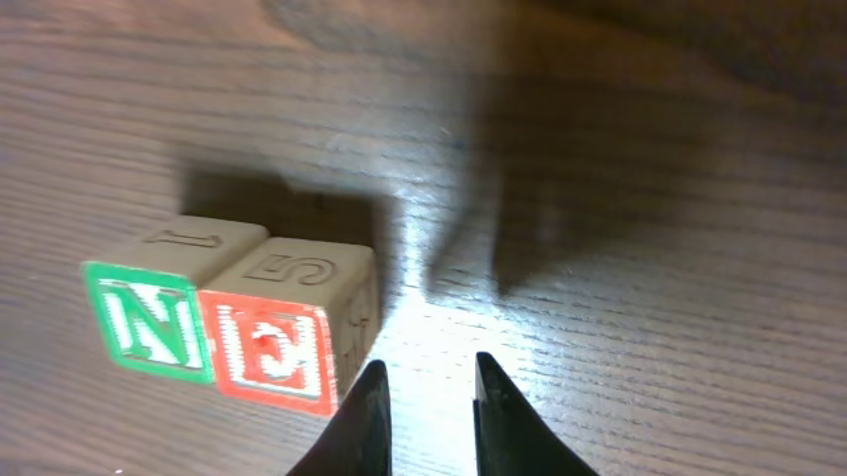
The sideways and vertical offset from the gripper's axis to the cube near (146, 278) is 6.0 cm to the left and 2.4 cm up.
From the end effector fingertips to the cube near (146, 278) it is 6.5 cm.
